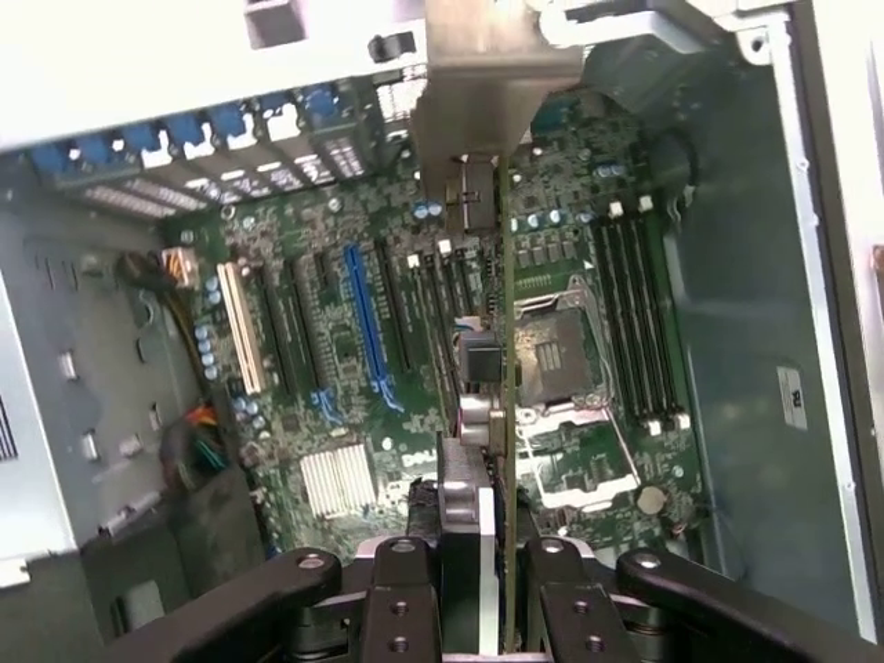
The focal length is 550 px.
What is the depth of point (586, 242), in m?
0.37
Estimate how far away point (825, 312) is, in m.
0.22
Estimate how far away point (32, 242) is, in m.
0.24
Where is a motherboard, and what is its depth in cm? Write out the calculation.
Location: (339, 303)
Edges: (238, 421), (671, 301)
Span in pixels = √((671 - 238)² + (421 - 301)²) = 449 px
True span ≈ 30.5 cm
Distance from the camera = focal length × true span / span in pixels = 550 × 30.5 / 449 = 37.4 cm
